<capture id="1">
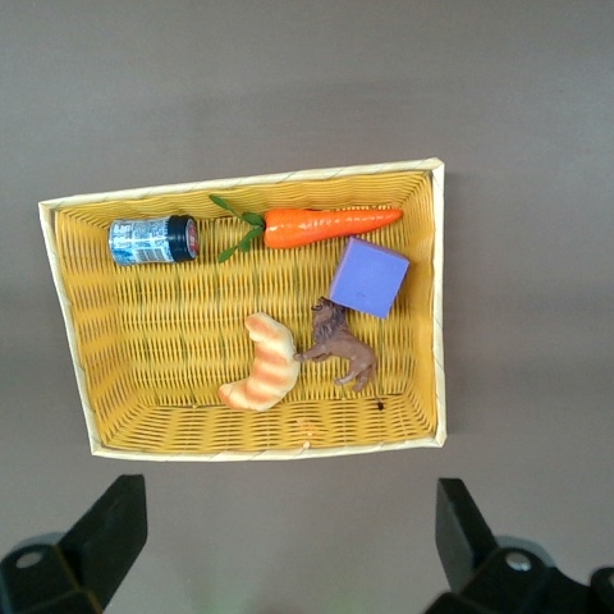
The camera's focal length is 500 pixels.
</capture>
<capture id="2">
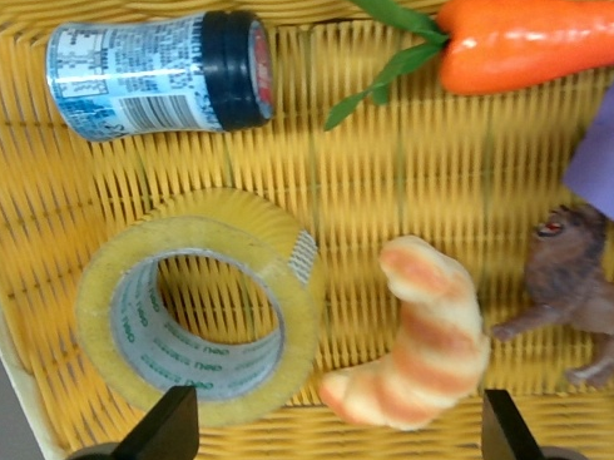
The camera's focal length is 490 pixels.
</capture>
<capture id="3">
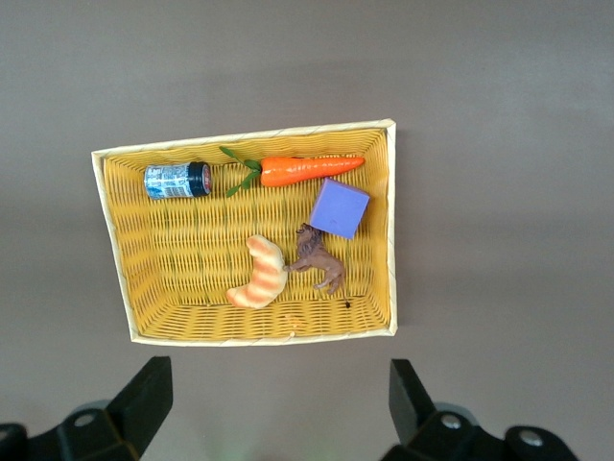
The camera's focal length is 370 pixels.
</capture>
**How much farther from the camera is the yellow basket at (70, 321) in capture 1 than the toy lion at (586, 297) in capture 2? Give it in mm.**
270

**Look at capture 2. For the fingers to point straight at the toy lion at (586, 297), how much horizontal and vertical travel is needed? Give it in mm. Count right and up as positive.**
(114, 15)

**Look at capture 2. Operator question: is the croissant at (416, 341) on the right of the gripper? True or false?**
True

